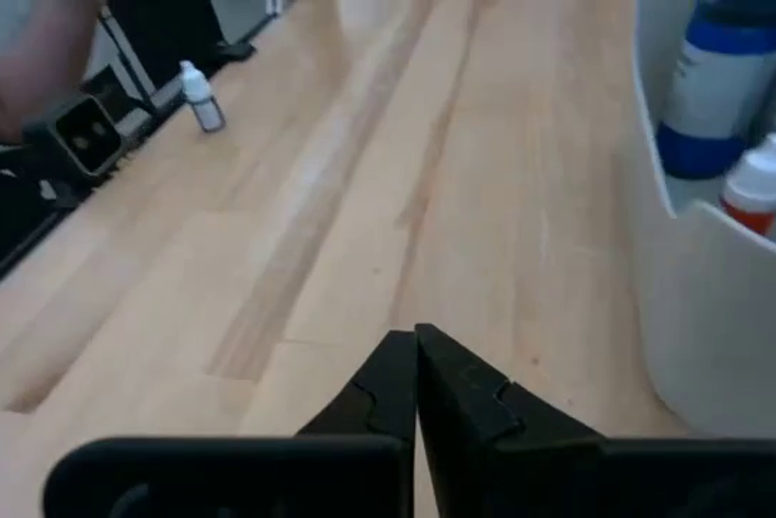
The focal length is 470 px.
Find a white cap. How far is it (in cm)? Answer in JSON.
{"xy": [758, 187], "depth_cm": 16.3}
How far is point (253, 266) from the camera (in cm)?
23.6
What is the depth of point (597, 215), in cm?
21.8
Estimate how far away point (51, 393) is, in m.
0.202
